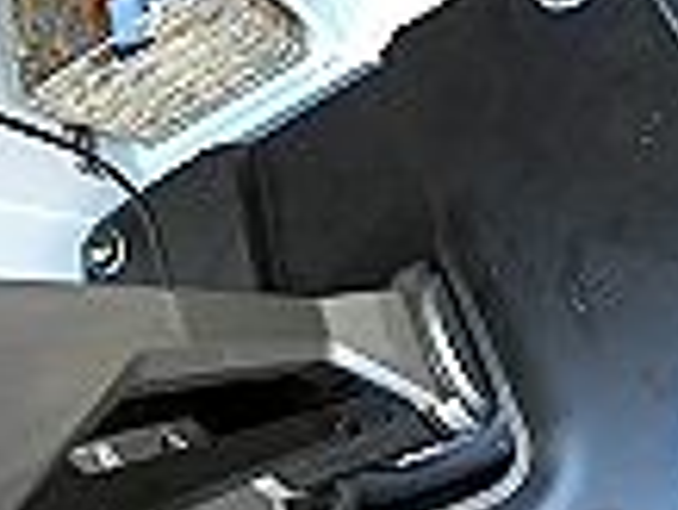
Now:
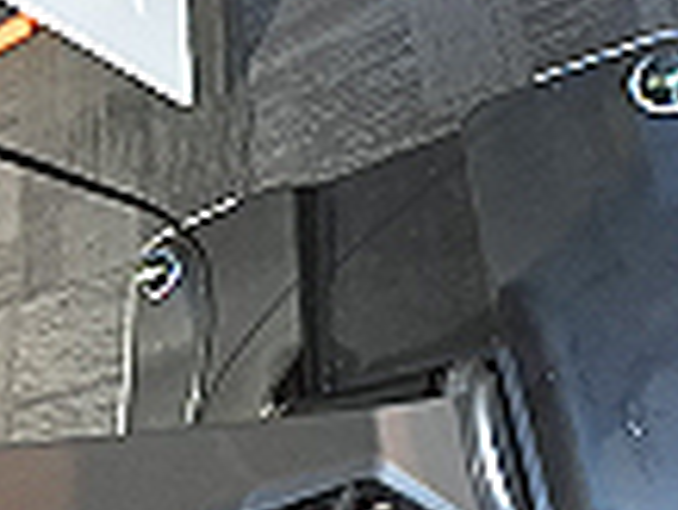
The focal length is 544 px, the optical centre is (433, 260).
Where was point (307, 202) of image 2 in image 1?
[247, 160]
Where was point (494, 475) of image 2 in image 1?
[450, 362]
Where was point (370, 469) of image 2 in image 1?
[322, 352]
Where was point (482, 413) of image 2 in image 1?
[430, 309]
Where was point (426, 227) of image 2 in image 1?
[362, 161]
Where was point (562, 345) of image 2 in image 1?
[501, 240]
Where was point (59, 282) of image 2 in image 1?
hidden
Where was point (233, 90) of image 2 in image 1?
hidden
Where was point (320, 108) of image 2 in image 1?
hidden
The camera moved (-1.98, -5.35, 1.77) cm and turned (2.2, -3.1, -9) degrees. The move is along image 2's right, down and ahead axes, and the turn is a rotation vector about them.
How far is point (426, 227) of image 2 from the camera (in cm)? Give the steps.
Same point in image 1: (362, 161)
Lens distortion: small
Without the rotation = (362, 161) rotated by (-2.2, 3.1, 9) degrees = (407, 175)
Disparity in y = 175 - 227 = -52 px
Pixels from centre = 175 - 260 = -85 px
Depth = (focal length × move down - pixels from centre × move ahead) / disparity = (544 × (-5.35) - (-85) × 1.77) / (-52) = (-2910.4 - (-150.45)) / (-52) = -2759.95 / (-52) = 53.1 cm
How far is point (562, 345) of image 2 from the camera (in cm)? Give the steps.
Same point in image 1: (501, 240)
Lens distortion: small
Without the rotation = (501, 240) rotated by (-2.2, 3.1, 9) degrees = (532, 274)
Disparity in y = 274 - 345 = -71 px
Pixels from centre = 274 - 260 = 14 px
Depth = (focal length × move down - pixels from centre × move ahead) / disparity = (544 × (-5.35) - 14 × 1.77) / (-71) = (-2910.4 - 24.78) / (-71) = -2935.18 / (-71) = 41.3 cm
